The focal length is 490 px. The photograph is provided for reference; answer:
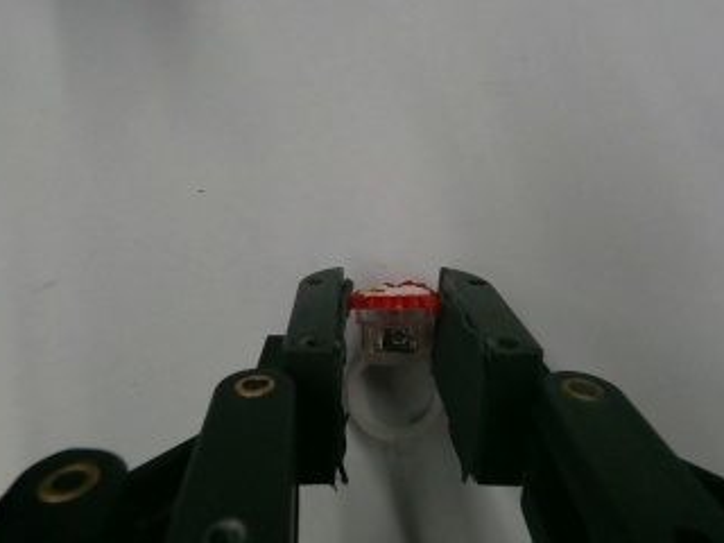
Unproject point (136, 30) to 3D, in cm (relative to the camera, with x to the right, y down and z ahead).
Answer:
(-7.3, -7.8, 15.5)

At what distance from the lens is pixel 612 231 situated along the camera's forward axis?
0.397ft

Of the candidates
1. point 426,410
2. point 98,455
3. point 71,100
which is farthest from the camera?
point 71,100

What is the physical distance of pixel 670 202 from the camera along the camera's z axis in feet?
0.401

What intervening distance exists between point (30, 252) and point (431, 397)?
11.6cm

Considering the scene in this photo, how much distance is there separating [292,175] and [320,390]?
78mm

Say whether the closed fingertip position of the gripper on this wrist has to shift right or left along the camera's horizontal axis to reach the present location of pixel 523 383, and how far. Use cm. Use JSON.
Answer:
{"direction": "right", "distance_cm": 1.8}

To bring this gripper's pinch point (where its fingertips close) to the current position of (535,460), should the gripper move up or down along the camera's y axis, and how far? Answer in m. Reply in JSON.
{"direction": "down", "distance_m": 0.020}

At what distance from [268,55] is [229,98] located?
0.018 meters

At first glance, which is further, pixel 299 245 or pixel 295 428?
pixel 299 245

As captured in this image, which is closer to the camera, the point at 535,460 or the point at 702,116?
the point at 535,460

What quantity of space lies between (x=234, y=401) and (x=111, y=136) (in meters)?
0.114

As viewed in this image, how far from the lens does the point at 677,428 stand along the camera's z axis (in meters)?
0.107

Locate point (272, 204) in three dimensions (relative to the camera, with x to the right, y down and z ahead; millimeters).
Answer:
(-24, -18, 131)

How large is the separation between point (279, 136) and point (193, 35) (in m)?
0.049

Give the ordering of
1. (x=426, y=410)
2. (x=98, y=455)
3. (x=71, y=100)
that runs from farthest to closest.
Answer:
(x=71, y=100), (x=426, y=410), (x=98, y=455)

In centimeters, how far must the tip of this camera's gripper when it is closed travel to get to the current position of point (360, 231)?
2.2

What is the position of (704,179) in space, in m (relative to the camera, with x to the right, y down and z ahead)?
(0.084, -0.022, 0.123)

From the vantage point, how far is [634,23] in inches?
5.47

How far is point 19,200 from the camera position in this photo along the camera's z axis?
139mm

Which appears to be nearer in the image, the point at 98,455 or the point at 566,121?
the point at 98,455

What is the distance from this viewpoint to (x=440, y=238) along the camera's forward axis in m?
0.124

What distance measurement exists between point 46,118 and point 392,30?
0.109 meters

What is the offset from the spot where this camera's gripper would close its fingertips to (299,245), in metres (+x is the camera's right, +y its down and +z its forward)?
(-0.020, -0.013, 0.014)

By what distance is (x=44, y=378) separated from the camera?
0.399 feet

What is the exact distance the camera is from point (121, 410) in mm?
118

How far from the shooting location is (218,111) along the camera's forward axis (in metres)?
0.142
